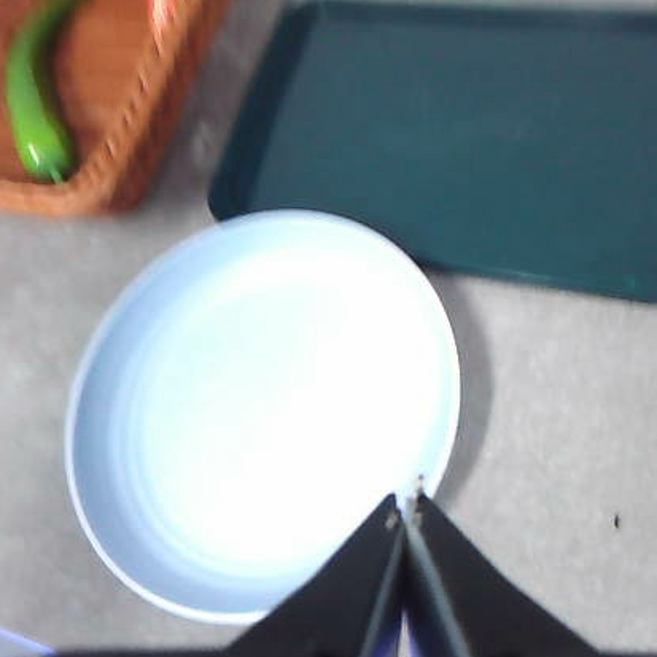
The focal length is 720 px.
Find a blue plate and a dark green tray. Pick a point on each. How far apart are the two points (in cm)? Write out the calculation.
Blue plate: pixel (99, 390), depth ≈ 37.4 cm
Dark green tray: pixel (497, 137), depth ≈ 37.3 cm
Gap in the image plane ≈ 24.5 cm
Depth gap = 37.4 - 37.3 = 0.1 cm
Distance = sqrt(gap in the image plane^2 + depth gap^2) = sqrt(24.5^2 + 0.1^2) = 24.5 cm
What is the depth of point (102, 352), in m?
0.37
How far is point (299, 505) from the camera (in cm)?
34.3
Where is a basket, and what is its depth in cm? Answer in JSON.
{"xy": [121, 161], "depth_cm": 37.0}
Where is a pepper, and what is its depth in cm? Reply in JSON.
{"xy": [34, 89], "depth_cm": 43.0}
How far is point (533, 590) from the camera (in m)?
0.30
